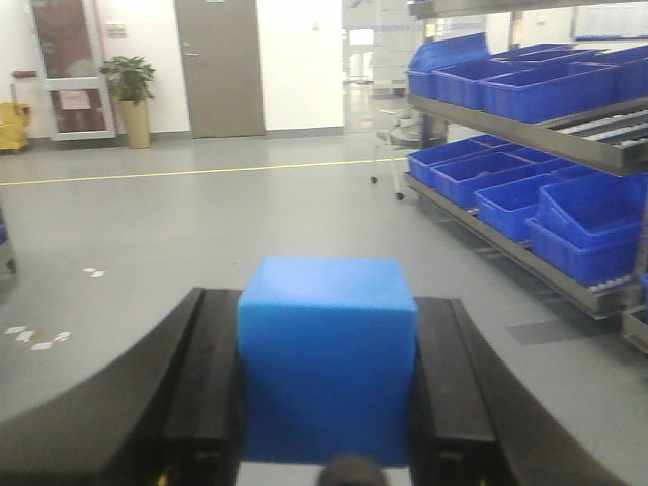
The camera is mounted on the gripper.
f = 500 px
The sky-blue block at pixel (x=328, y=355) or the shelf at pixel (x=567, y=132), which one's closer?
the sky-blue block
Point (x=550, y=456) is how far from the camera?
roughly 0.07 metres
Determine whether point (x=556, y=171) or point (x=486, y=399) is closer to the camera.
point (x=486, y=399)
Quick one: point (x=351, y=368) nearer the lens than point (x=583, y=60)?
yes
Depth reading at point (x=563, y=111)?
roughly 2.09 metres
